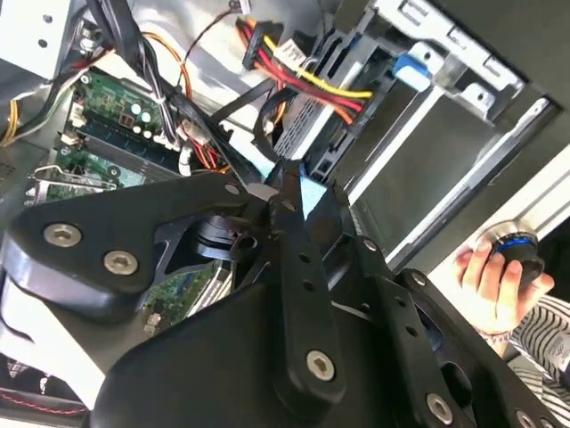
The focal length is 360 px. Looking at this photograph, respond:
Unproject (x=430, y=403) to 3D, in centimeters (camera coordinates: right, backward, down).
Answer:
(2.7, -6.5, 3.5)

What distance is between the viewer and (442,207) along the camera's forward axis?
0.193 meters

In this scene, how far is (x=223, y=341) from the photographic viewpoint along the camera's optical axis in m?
0.067

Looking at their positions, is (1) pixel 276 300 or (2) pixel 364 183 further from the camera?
(2) pixel 364 183

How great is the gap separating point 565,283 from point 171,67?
2.668 feet

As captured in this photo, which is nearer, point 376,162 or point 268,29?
point 268,29

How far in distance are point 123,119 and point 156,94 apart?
8.2 cm

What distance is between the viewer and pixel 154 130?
304 millimetres

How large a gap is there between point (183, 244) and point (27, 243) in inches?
1.66

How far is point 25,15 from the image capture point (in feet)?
0.437

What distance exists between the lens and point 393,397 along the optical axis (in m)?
0.069

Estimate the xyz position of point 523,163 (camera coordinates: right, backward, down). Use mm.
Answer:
(118, -172, -24)

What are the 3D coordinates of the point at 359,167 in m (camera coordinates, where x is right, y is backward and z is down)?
(0.041, -0.193, -0.025)

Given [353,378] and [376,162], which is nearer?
[353,378]

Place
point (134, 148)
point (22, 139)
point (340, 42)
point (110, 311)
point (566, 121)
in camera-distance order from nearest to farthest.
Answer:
point (110, 311) < point (566, 121) < point (340, 42) < point (134, 148) < point (22, 139)

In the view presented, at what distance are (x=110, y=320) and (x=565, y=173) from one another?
48.2cm

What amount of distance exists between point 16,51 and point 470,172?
0.697ft

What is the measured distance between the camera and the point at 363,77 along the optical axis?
172mm

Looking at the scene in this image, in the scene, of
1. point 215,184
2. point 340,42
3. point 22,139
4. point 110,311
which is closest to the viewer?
point 110,311

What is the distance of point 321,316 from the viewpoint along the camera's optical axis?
7.4 cm

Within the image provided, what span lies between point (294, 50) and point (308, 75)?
0.023 m

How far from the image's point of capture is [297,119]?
0.720ft

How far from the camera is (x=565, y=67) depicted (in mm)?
147
